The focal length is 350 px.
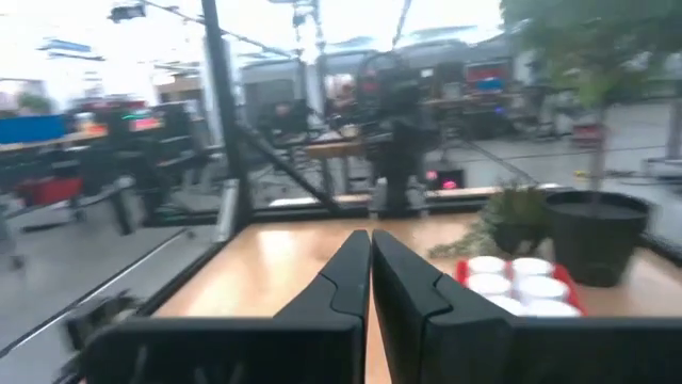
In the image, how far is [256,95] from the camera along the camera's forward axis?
3202mm

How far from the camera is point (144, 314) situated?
47.9 cm

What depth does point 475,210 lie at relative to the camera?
74.0cm

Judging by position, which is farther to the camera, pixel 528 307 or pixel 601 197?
pixel 601 197

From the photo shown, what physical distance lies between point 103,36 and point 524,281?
4.510 meters

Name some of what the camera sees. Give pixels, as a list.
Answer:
- basket (565, 286)

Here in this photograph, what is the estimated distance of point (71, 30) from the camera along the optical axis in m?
3.449

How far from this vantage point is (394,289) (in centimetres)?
8.0

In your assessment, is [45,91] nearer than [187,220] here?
No

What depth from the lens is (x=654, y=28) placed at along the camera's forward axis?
311mm

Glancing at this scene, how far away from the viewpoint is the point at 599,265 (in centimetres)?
42.3

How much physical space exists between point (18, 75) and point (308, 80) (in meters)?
2.766

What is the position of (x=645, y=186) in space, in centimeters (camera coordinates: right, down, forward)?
(292.4, -5.0, 328.4)

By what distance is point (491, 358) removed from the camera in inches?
1.65

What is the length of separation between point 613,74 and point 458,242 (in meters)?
0.310

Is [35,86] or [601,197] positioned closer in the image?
[601,197]

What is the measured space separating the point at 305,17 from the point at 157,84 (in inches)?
73.37

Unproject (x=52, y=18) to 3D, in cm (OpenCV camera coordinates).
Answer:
(-281.9, -169.1, 336.2)
